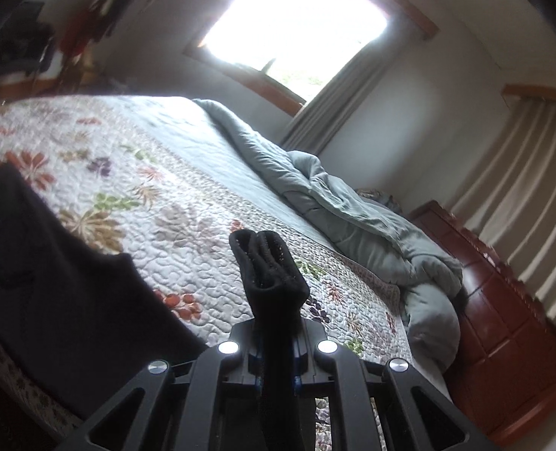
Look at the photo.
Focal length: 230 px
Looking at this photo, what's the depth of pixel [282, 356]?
8.8 cm
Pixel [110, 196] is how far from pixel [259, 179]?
77.9 cm
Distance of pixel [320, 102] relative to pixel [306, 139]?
36.8 cm
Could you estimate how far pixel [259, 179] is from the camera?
109.5 cm
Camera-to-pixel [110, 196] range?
37.1 cm
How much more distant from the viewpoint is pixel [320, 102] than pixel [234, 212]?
110.8 cm
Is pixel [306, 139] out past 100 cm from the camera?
yes
